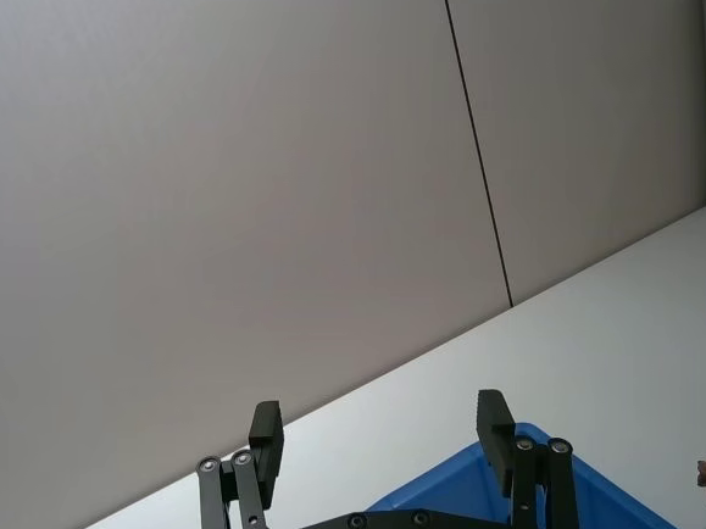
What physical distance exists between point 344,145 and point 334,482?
0.356 m

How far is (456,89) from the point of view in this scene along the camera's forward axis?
0.585 metres

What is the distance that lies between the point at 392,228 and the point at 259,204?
16.6 centimetres

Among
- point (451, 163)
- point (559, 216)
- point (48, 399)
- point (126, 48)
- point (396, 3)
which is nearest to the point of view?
point (126, 48)

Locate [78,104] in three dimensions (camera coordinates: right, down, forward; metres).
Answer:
(-0.255, -0.149, 0.439)

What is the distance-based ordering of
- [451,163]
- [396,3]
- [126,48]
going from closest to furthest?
[126,48] < [396,3] < [451,163]

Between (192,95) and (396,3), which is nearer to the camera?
(192,95)

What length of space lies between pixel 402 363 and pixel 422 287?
0.346ft

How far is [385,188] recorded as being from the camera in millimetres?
575

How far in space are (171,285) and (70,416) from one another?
0.164 meters

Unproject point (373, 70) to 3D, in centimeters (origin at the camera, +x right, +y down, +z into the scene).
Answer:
(2.4, -22.2, 54.0)

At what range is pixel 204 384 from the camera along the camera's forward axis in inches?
21.21

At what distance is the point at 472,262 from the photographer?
25.48 inches

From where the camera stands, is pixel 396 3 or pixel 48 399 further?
pixel 396 3

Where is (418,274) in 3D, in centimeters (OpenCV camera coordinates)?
(8.5, 1.3, 61.8)

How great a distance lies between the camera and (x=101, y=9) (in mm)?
431

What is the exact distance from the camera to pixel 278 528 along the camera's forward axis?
445mm

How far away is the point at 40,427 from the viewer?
0.480 m

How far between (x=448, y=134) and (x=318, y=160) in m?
0.172

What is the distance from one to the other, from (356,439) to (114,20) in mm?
484

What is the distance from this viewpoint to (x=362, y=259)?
0.583m

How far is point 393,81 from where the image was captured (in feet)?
1.809

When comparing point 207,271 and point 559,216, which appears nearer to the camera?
point 207,271
